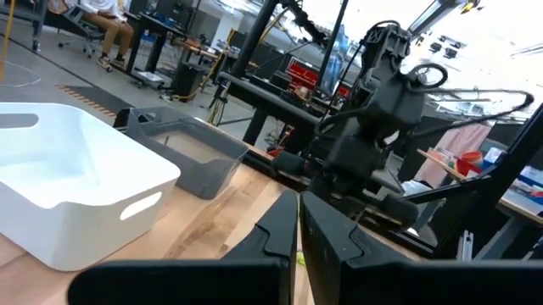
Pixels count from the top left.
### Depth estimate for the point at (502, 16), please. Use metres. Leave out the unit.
3.4

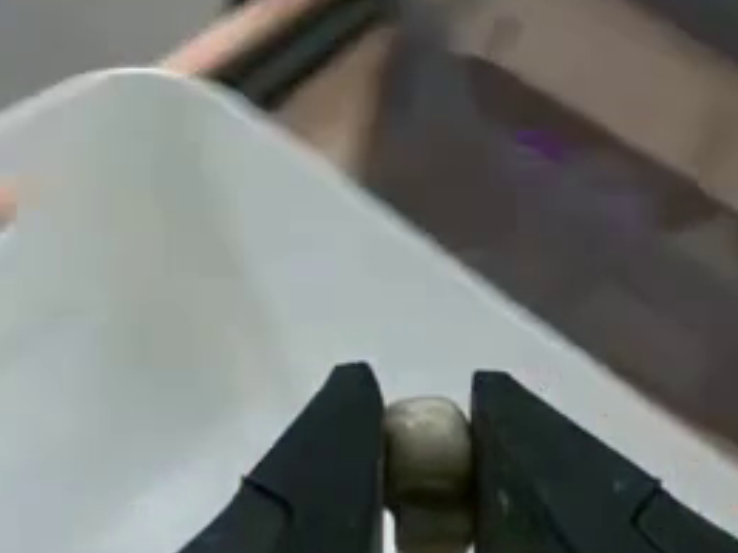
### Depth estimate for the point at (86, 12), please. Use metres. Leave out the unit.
1.6

